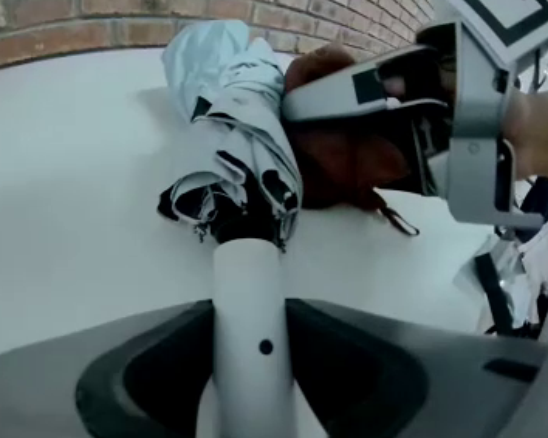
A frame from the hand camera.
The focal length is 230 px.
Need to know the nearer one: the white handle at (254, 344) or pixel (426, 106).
white handle at (254, 344)
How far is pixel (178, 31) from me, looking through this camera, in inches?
14.2
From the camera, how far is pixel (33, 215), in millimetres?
111
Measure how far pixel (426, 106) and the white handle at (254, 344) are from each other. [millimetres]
160
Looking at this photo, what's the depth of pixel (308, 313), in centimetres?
9.0
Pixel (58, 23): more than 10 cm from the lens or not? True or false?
True.
